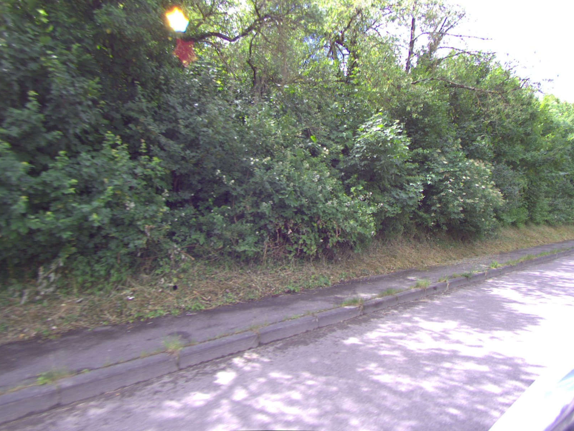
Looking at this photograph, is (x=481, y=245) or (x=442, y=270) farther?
(x=481, y=245)

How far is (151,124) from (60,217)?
213cm

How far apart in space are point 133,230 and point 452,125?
1287cm

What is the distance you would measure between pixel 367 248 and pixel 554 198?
60.4 feet

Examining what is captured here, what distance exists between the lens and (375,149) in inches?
319

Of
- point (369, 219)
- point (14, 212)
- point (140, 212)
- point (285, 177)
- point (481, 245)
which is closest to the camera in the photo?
point (14, 212)

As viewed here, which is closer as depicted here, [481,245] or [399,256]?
[399,256]

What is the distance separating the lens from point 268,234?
275 inches

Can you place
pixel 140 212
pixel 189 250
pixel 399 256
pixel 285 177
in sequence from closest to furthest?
pixel 140 212 < pixel 189 250 < pixel 285 177 < pixel 399 256

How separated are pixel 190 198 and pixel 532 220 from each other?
823 inches

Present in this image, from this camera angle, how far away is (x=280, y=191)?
6.80 m

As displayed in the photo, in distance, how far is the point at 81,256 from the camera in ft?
14.4

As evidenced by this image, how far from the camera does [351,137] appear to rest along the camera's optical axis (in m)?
9.72

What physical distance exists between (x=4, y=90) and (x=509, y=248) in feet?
51.9

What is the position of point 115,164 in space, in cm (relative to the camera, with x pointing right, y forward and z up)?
(-209, 427, 60)

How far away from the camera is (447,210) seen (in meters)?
11.1

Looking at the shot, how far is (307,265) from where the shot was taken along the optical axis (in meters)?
7.36

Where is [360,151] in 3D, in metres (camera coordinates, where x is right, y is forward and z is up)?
(1.69, 8.33, 1.42)

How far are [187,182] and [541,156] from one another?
61.3 ft

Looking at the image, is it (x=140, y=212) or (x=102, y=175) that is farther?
(x=140, y=212)

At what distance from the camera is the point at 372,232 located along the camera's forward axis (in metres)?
8.11

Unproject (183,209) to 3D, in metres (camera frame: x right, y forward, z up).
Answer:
(-1.75, 5.99, 0.09)

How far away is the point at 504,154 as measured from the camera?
16.7m
